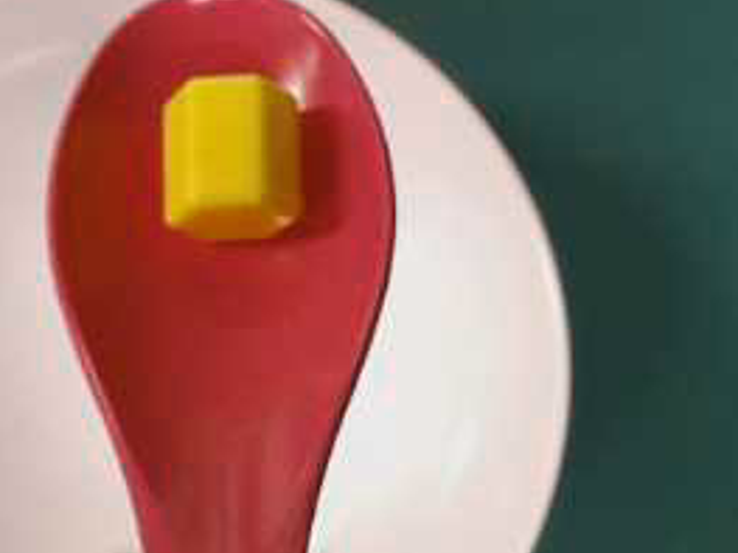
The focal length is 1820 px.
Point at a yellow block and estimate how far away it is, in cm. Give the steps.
Location: (234, 122)
Opposite edges: (231, 77), (231, 240)
Size in the image = 240 - 77 = 163 px
True size ≈ 1.4 cm
Depth = focal length · true size / size in the image = 1820 · 1.4 / 163 = 15.6 cm
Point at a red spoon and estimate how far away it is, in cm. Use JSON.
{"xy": [220, 346], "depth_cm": 15.8}
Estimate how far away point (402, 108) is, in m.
0.332
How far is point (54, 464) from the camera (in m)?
0.366
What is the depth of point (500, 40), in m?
0.384
